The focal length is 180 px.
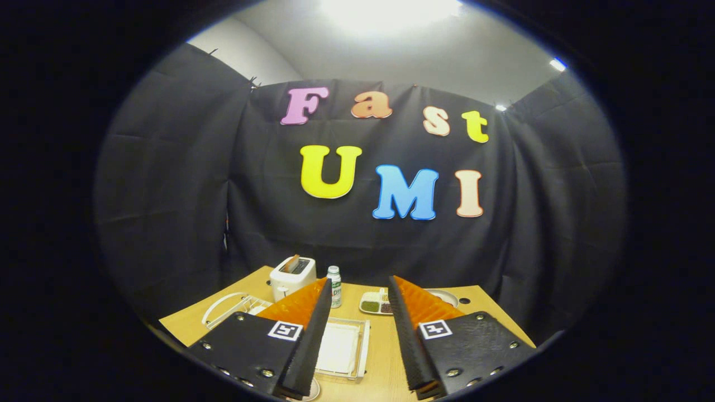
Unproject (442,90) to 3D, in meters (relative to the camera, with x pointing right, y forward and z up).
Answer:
(0.557, 0.926, 0.941)

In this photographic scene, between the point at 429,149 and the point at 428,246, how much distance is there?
60.2 centimetres

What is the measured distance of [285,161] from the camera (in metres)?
0.902

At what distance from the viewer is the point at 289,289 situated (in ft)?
1.609

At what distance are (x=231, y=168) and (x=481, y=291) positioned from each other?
1553mm

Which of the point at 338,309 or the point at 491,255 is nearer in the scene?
the point at 338,309

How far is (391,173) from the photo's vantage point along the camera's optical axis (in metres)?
0.909

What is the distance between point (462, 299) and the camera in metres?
0.598

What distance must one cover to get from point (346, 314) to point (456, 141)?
1.135 meters

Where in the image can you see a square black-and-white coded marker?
(286, 330)

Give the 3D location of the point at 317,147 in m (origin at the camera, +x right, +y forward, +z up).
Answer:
(-0.242, 0.909, 0.372)

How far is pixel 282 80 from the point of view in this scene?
0.966 m

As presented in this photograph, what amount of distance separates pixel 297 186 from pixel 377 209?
43.2 cm

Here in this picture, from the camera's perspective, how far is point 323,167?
91.1 centimetres

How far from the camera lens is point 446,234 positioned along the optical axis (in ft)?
2.943

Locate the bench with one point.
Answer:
(385, 347)

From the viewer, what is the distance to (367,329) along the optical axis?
0.386m

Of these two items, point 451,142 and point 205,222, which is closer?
point 205,222

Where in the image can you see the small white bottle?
[335,285]
